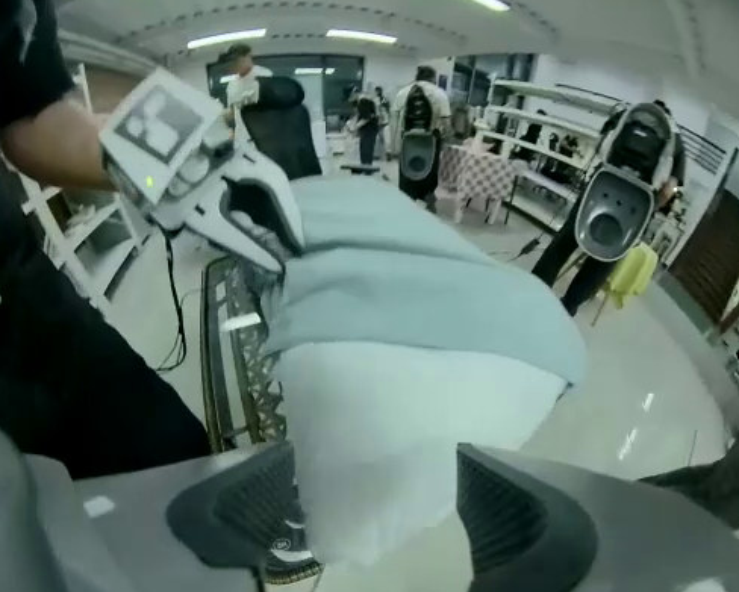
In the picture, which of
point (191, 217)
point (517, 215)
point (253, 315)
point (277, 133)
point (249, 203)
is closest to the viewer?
point (191, 217)

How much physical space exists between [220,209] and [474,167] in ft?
8.025

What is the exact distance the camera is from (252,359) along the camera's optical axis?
32.4cm

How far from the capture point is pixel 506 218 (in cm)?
258.2

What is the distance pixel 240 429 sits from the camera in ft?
0.808

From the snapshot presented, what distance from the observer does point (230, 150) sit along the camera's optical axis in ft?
0.573

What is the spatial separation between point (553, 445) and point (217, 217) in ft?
4.545

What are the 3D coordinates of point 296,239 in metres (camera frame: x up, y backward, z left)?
(0.054, -0.211, 0.069)

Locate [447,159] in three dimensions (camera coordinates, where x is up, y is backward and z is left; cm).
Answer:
(148.6, -226.5, -81.9)

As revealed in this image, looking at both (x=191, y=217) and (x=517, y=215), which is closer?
(x=191, y=217)

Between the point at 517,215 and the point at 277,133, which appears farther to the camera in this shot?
the point at 517,215

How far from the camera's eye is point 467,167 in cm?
199.3

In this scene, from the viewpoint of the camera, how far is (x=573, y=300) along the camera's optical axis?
48.78 inches

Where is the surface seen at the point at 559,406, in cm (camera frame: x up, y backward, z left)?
(-54.9, -89.9, -101.5)

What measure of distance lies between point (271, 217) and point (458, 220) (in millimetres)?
2542

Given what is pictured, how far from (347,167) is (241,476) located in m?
1.536

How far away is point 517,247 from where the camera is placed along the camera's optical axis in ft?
7.081

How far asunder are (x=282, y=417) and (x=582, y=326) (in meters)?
2.040

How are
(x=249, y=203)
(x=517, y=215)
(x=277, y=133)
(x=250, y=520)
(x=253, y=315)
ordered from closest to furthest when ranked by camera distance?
(x=250, y=520), (x=249, y=203), (x=253, y=315), (x=277, y=133), (x=517, y=215)

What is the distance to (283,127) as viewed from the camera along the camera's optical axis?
1.036m

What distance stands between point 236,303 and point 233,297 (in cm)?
2.2

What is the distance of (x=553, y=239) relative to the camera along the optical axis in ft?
3.854

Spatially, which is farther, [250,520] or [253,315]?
[253,315]
